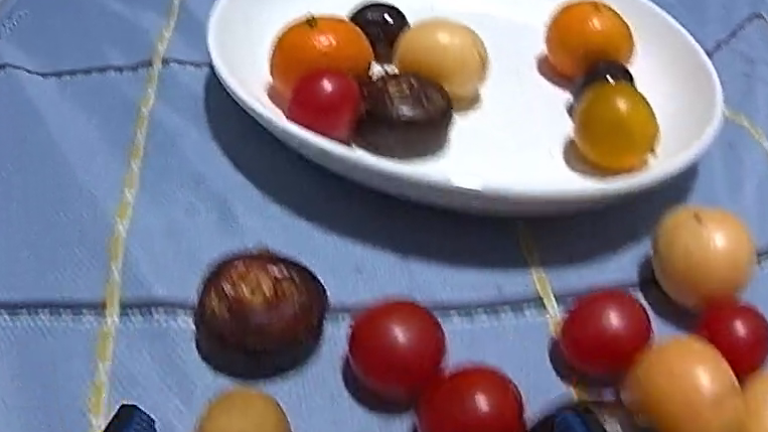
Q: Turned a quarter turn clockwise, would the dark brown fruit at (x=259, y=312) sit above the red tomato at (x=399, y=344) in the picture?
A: yes
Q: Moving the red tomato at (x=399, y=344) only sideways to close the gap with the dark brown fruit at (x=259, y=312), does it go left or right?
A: left
